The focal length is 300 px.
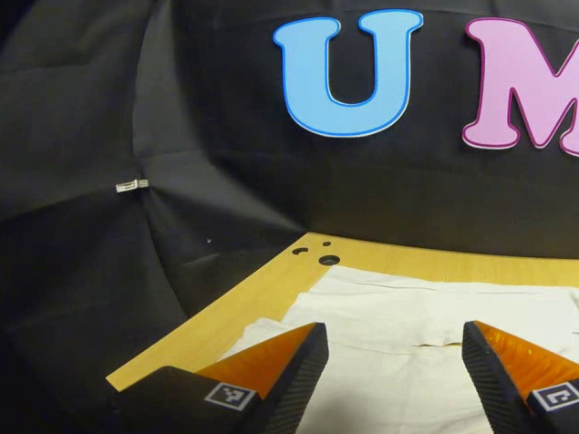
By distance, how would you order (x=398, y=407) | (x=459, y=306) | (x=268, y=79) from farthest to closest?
(x=268, y=79) → (x=459, y=306) → (x=398, y=407)

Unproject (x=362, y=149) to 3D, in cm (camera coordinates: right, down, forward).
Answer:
(15.4, -16.8, 60.3)

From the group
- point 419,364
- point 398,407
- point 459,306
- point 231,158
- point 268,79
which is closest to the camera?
point 398,407

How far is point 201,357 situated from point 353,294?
1.099 ft

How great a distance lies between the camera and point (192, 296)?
91.7cm

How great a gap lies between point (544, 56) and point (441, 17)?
216 mm

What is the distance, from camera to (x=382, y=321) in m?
0.473

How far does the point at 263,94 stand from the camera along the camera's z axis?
657 mm

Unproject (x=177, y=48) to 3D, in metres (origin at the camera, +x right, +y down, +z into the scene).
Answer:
(-0.413, -0.556, 0.733)

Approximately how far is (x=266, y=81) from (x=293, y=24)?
0.550 ft

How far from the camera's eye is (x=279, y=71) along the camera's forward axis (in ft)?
1.984

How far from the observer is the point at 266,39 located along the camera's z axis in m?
0.584

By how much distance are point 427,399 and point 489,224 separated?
1.503ft

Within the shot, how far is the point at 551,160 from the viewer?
0.382 meters

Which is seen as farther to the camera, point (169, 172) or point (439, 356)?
point (169, 172)

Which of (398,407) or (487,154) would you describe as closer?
(398,407)

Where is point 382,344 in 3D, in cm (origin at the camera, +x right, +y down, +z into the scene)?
(13.2, 23.7, 41.6)

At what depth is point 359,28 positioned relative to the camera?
46.3cm

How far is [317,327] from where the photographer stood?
0.162 m

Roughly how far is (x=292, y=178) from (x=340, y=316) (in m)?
0.411

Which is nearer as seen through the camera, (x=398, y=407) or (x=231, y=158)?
(x=398, y=407)

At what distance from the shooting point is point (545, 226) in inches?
18.02

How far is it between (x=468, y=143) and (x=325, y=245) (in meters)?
0.475
